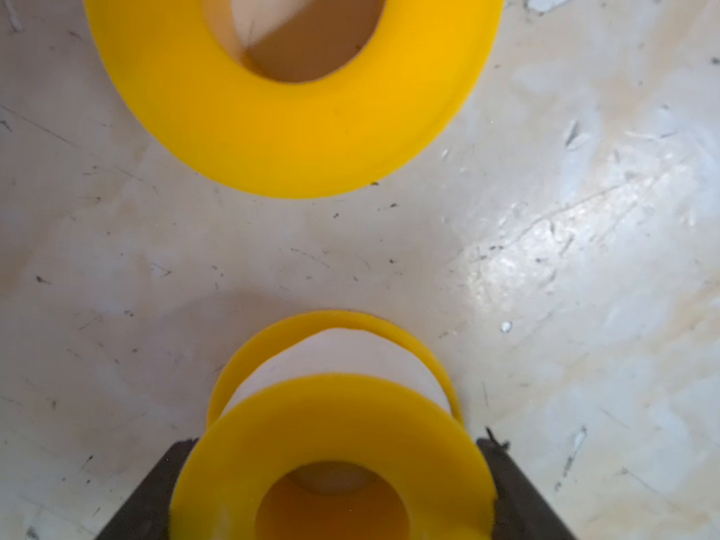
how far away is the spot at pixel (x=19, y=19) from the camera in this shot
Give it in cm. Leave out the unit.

7.7

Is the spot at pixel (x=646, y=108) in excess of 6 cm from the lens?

yes

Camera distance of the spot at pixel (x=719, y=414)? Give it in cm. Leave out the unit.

10.8

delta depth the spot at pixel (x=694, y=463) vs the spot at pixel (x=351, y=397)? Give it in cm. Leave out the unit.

4.0

